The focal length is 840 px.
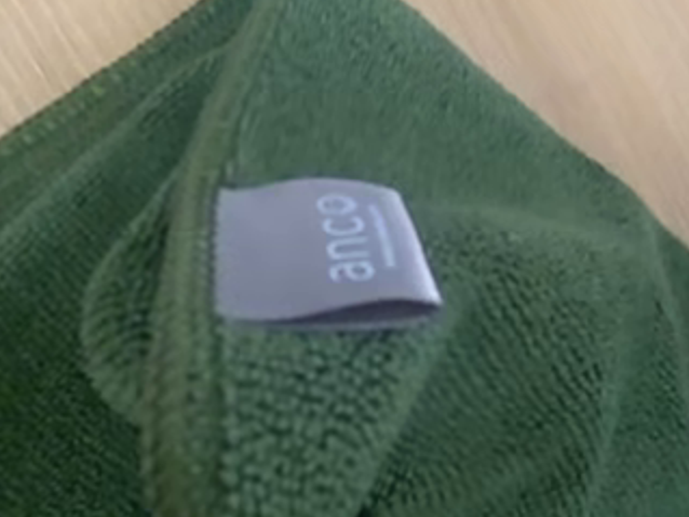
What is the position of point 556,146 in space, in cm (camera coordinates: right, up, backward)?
(5.2, 2.7, -20.7)

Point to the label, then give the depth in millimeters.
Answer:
(329, 249), 113 millimeters

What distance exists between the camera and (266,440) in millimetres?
94

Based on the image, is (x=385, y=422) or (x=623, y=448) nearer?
(x=385, y=422)

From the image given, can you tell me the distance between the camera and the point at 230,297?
0.346 feet

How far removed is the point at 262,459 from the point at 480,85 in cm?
12.8

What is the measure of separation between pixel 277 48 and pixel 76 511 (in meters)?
0.092

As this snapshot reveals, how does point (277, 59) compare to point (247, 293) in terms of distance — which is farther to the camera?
point (277, 59)

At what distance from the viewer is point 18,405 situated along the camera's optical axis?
5.57 inches

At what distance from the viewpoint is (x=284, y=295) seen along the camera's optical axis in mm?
107

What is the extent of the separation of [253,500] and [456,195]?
0.103 meters

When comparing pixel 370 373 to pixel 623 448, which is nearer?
pixel 370 373

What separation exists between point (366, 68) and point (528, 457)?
85 mm

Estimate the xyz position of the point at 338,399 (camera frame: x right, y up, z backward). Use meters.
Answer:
(-0.001, -0.017, -0.103)

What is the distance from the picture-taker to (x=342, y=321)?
108 mm

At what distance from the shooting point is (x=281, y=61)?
165mm

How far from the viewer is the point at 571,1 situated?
26.2 centimetres

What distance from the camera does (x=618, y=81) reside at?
0.261 meters
